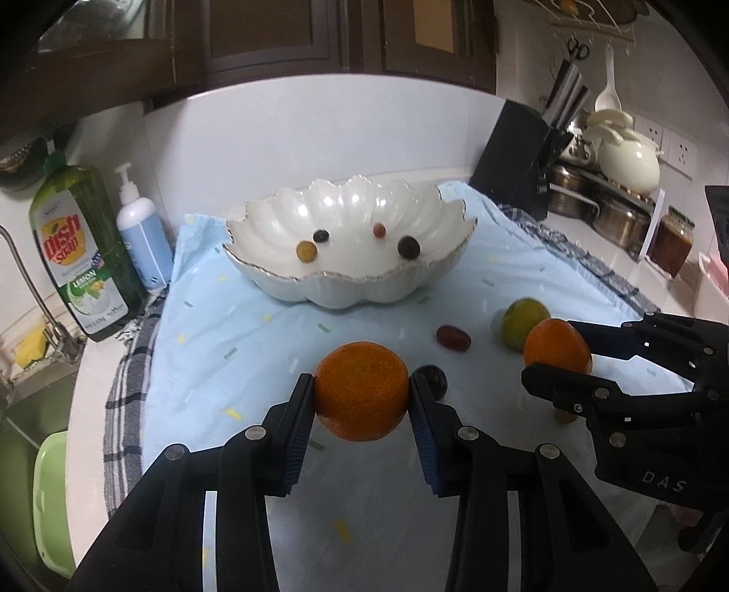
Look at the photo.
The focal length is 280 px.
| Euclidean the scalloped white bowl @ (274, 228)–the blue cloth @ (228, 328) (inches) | 6.7 |
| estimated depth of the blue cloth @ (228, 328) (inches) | 10.1 |
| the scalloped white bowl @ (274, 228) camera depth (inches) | 14.3 |
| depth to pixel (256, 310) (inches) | 10.9 |
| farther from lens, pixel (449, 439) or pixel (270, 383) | pixel (270, 383) |
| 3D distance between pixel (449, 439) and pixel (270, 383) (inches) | 6.6 |
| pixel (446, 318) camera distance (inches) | 10.2 |
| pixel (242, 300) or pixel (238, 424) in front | pixel (238, 424) |
